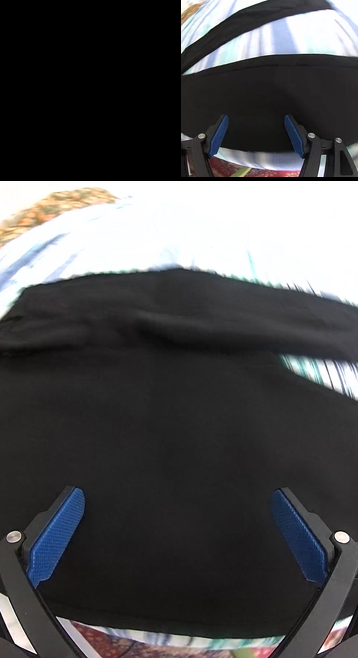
hey which is further back, the point at (x=299, y=90) or the point at (x=238, y=74) The point at (x=238, y=74).
hey which is further back, the point at (x=315, y=89) or the point at (x=260, y=89) The point at (x=260, y=89).
what is distance of the point at (x=335, y=46) to the camera
In centimeters, please. 13.4 cm.
